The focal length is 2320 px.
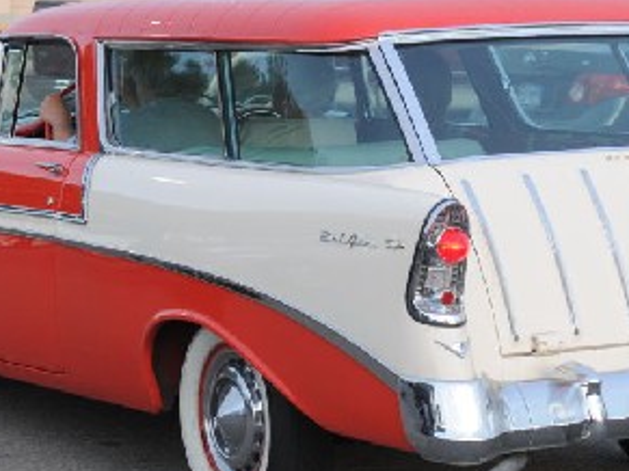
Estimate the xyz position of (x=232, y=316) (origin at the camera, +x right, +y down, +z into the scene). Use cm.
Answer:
(-24, 23, 672)

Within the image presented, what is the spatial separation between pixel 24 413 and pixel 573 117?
273cm

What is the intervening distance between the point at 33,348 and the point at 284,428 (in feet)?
4.84

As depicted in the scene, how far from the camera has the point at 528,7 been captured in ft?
23.1

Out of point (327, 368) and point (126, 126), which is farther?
point (126, 126)

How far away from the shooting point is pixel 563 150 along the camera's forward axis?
679 centimetres

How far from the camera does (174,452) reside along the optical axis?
8.00m

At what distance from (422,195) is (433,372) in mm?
477

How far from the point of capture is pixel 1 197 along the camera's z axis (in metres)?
7.93

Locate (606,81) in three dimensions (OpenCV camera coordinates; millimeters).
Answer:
(906, -480, 7183)

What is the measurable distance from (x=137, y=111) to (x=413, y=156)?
132 centimetres

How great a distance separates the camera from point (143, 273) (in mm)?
7142

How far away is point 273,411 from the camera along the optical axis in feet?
21.8

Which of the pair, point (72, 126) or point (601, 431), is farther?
point (72, 126)

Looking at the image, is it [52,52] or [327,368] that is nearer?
[327,368]

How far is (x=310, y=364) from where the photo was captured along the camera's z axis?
253 inches

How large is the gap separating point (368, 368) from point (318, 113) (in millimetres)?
961

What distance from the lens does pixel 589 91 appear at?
7.16m

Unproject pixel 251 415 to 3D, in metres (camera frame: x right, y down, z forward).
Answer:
(-0.18, 0.53, 6.78)

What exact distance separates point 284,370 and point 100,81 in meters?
1.61

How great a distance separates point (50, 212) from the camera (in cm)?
764
